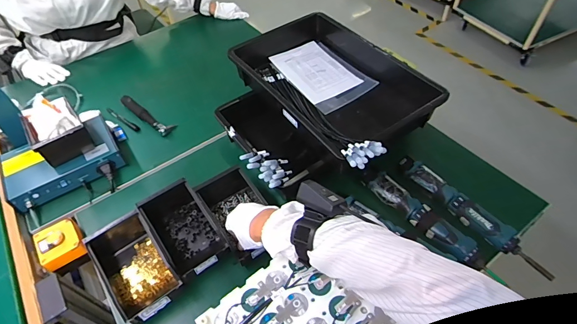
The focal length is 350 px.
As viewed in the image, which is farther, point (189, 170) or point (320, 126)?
point (189, 170)

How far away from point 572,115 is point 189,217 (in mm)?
2446

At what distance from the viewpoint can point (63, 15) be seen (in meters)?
0.984

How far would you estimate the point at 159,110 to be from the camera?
939 mm

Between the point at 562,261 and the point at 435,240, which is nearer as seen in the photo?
the point at 435,240

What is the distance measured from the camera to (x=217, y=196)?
2.493ft

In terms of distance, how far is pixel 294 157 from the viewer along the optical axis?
77.7 cm

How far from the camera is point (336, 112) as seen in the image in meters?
0.778

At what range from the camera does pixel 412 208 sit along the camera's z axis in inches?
27.17

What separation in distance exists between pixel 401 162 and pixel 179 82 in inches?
26.39

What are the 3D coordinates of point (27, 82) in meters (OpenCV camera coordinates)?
(-0.779, -0.238, 1.035)

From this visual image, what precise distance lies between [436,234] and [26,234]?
797 mm

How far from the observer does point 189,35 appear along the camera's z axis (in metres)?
1.252

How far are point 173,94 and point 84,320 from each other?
1.961ft

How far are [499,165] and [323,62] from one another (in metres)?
1.731

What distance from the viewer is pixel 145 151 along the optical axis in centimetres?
85.0

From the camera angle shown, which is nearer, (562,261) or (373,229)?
(373,229)

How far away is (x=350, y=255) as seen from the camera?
0.398 metres

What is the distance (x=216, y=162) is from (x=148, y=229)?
9.85 inches

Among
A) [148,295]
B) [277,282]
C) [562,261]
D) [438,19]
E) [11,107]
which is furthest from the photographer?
[438,19]

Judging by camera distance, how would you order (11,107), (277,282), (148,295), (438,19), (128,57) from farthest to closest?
1. (438,19)
2. (128,57)
3. (11,107)
4. (148,295)
5. (277,282)

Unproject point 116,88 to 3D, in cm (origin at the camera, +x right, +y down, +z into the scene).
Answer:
(-48.7, -20.7, 98.5)

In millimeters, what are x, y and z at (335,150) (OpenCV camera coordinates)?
(84, -20, 620)
